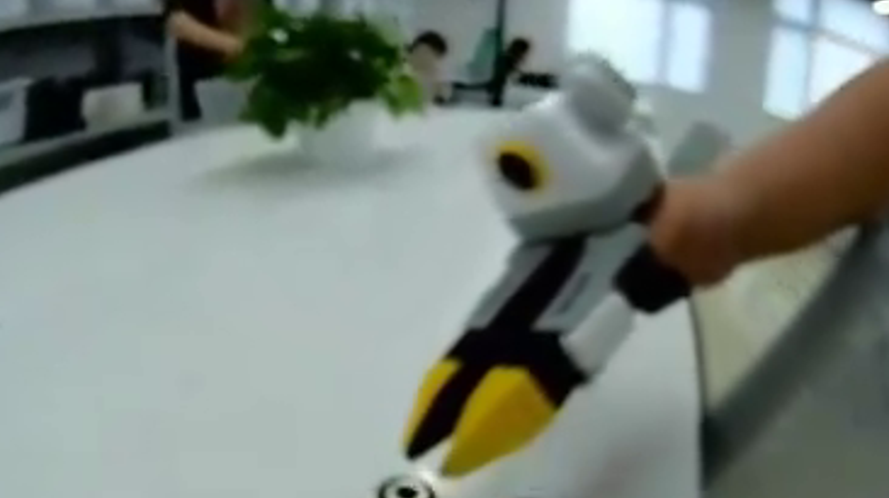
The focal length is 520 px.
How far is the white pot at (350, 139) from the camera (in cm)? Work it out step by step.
Real span ≈ 14.7 cm
Edge pixels: (307, 155), (381, 124)
Span in pixels = √((381 − 307)² + (155 − 124)²) = 80 px
Distance from the camera = focal length × real span / span in pixels = 520 × 14.7 / 80 = 95.5 cm
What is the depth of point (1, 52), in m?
1.74
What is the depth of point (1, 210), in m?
0.74
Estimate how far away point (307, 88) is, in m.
0.79
